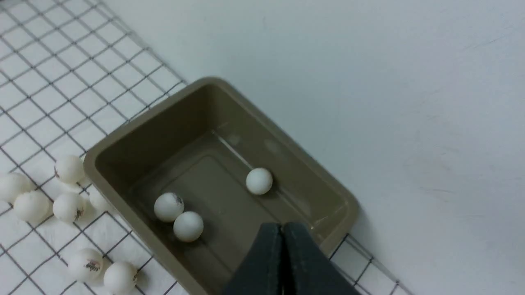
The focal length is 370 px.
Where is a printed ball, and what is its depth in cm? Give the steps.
Pixel: (86, 261)
Edge pixels: (78, 280), (93, 249)
Apparent size = √((93 − 78)² + (280 − 249)²) = 34 px
True size ≈ 4.2 cm
Depth = focal length × true size / apparent size = 370 × 4.2 / 34 = 45.7 cm
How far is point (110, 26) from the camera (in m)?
0.734
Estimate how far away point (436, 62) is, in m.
0.306
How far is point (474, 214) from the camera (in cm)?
38.1
